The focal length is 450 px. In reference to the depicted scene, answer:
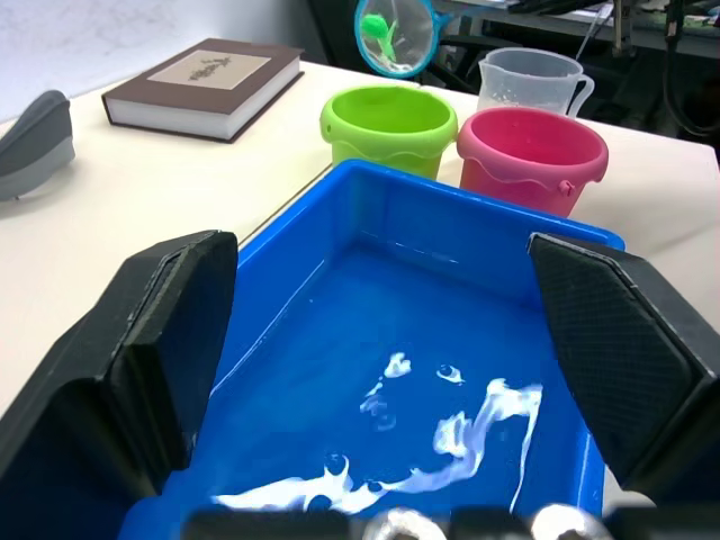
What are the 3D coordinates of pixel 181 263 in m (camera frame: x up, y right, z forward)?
(0.001, -0.028, 0.070)

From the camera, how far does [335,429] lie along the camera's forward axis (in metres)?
0.237

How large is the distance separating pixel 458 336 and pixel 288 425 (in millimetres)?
126

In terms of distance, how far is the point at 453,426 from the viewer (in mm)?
240

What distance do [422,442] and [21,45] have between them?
26.68 inches

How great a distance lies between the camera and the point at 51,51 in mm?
589

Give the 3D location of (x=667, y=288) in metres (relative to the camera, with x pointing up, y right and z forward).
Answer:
(-0.003, 0.047, 0.066)

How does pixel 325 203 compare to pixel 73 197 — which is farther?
pixel 73 197

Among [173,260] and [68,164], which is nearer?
[173,260]

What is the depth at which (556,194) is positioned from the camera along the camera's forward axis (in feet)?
1.055

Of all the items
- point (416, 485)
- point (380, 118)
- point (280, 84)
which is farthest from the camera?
point (280, 84)

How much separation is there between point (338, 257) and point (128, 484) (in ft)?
0.921

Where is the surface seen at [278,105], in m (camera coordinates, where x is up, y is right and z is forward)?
(0.232, -0.112, 0.631)

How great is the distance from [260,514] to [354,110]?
41.1cm

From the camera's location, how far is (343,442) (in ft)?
0.760

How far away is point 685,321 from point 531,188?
28.4 cm

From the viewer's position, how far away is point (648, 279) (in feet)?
0.222

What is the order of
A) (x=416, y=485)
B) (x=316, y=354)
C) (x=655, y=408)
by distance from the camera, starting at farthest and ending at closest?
(x=316, y=354) > (x=416, y=485) > (x=655, y=408)

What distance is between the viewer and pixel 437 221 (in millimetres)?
313

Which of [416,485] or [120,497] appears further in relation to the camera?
[416,485]

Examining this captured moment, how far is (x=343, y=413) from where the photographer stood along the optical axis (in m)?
0.245

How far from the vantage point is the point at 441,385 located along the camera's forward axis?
0.262 metres

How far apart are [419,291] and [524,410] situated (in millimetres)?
115
